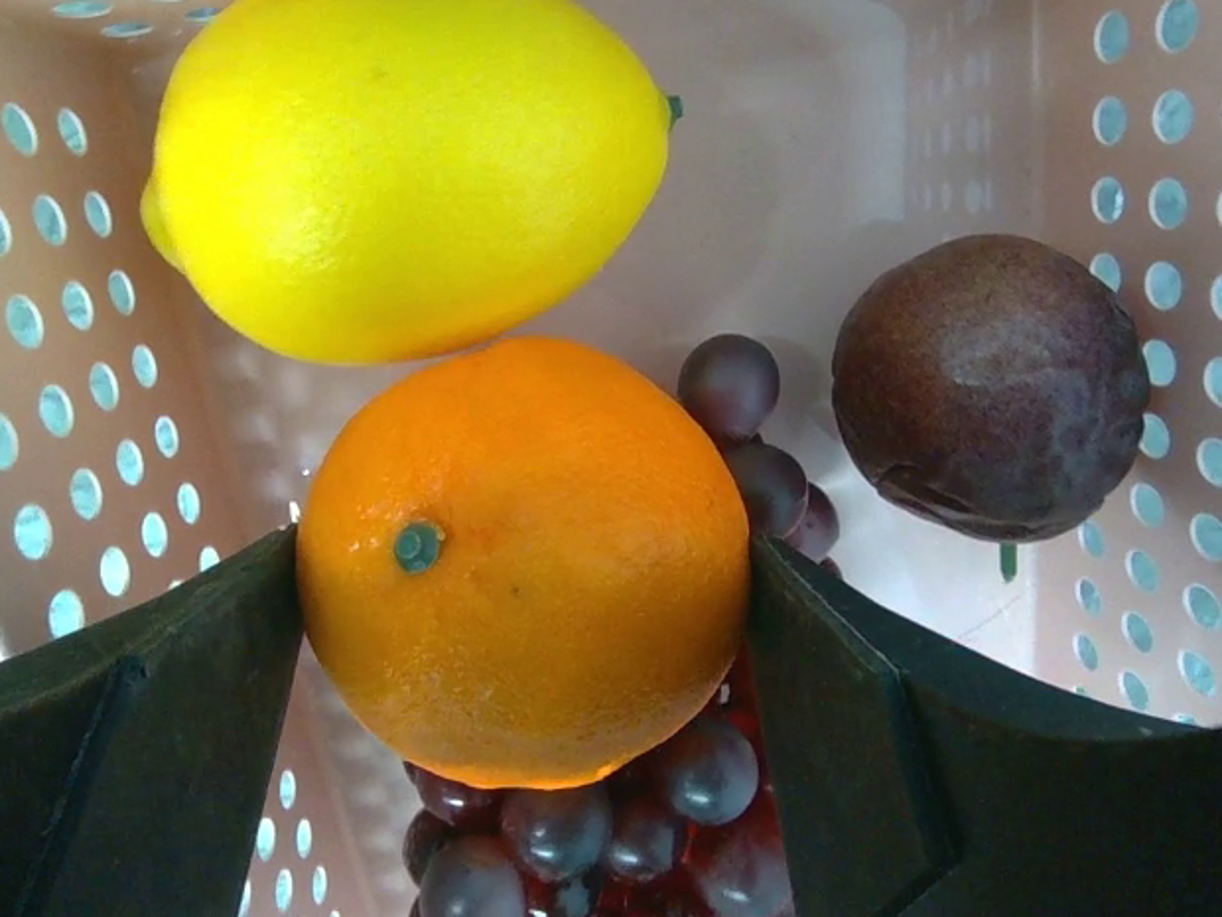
### Does the lemon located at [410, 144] sit sideways between the dark round fruit located at [992, 385] and the image's left edge?
Yes.

### To approach the dark round fruit located at [992, 385] from the side away from the lemon, do I come in from the right or left, in the camera view?
Right.

